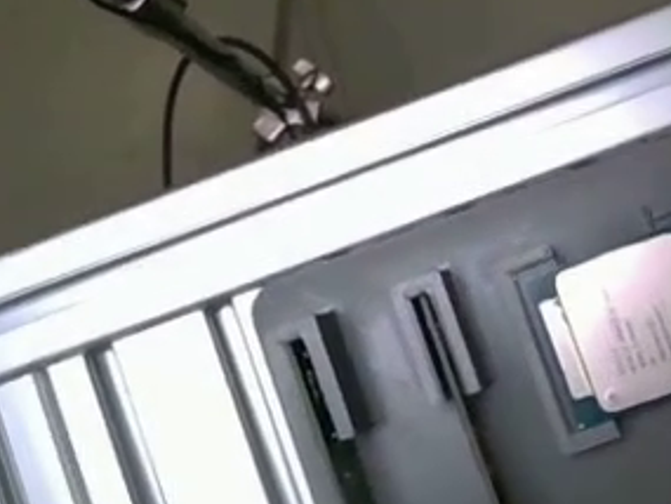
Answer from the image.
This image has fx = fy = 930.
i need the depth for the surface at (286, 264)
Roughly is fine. Roughly 290 millimeters.
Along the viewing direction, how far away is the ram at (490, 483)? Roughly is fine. It's 262 millimeters away.
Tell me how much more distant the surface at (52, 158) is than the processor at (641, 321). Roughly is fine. Something like 977 millimeters.
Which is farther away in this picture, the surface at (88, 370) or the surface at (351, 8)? The surface at (351, 8) is farther.
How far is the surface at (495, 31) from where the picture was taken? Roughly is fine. It's about 1121 millimeters away.
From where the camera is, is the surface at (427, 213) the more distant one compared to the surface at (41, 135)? no
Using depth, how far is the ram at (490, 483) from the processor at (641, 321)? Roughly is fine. I get 64 millimeters.
